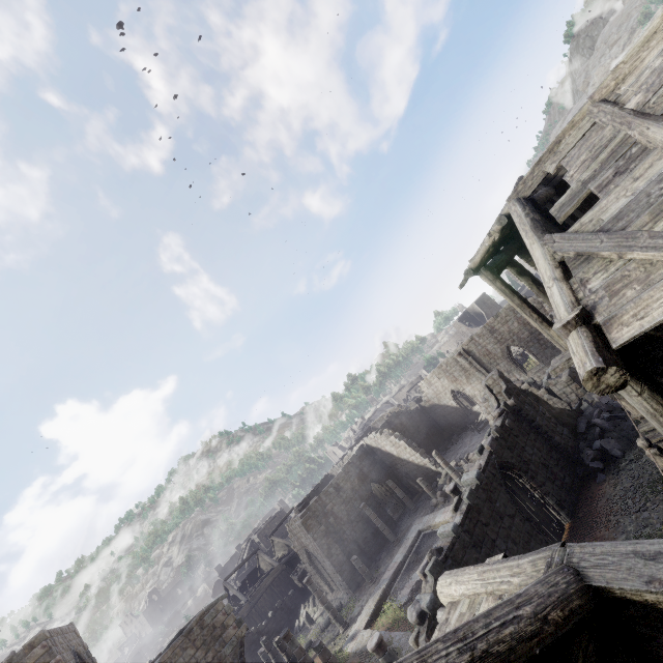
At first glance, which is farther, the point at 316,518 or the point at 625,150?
the point at 316,518

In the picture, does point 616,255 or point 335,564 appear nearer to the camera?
point 616,255

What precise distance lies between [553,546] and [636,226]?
4.98 metres

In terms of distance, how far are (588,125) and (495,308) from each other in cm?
5836

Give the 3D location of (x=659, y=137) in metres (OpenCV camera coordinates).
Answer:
(5.42, -3.21, 5.48)

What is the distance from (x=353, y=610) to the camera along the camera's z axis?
76.5ft

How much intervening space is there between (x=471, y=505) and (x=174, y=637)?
1887cm

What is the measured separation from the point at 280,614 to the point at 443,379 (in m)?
27.9

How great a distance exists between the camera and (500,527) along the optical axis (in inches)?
467

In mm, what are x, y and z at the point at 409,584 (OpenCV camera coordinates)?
(4918, 15926, 20844)

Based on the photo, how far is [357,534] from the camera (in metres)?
28.8

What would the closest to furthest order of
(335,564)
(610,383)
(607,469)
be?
(610,383)
(607,469)
(335,564)

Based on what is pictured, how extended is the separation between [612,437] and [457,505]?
8.74 metres

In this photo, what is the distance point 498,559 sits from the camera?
396cm

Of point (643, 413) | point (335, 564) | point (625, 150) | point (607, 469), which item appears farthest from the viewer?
point (335, 564)

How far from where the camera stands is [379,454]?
3372 centimetres

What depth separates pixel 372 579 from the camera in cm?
2444

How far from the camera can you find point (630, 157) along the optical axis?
19.8 ft

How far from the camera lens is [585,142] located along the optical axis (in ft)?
24.3

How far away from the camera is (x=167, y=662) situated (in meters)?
15.8

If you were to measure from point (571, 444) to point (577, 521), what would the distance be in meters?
3.75

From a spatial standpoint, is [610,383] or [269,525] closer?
[610,383]

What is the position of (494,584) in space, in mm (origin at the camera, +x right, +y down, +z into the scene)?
(1849, 2870, 3756)
